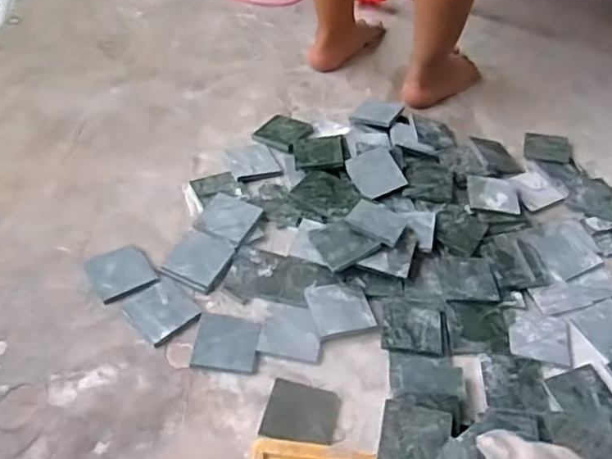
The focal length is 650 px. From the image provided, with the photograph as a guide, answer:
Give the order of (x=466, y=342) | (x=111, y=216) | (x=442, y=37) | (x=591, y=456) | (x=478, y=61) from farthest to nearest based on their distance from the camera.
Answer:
(x=478, y=61) → (x=442, y=37) → (x=111, y=216) → (x=466, y=342) → (x=591, y=456)

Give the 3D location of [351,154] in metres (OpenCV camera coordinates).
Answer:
(0.047, -0.077, 0.662)

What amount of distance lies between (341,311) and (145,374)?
161 mm

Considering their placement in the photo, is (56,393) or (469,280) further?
(469,280)

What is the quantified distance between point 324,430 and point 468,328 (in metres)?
0.152

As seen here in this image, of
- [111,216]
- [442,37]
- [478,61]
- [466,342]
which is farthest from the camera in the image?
[478,61]

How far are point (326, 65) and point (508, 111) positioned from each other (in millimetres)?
225

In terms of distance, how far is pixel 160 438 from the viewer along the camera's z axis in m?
0.471

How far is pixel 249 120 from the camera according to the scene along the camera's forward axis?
72.6 centimetres

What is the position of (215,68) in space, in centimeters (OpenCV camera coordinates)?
(-11.1, -19.6, 78.9)

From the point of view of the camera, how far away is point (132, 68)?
779 millimetres

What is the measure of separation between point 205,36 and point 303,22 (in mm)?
140

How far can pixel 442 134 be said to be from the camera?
71.7cm

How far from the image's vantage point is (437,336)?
529 mm

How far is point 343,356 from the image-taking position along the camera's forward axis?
523mm

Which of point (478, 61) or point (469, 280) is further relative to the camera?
point (478, 61)

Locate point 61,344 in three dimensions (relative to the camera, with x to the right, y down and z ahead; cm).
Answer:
(-19.2, 9.0, 51.7)

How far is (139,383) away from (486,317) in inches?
11.29

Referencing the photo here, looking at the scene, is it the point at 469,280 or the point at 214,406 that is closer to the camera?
the point at 214,406

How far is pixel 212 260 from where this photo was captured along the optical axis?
1.894ft

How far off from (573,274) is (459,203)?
12.5 cm

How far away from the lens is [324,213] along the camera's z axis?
24.28 inches

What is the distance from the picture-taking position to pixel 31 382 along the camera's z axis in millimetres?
491
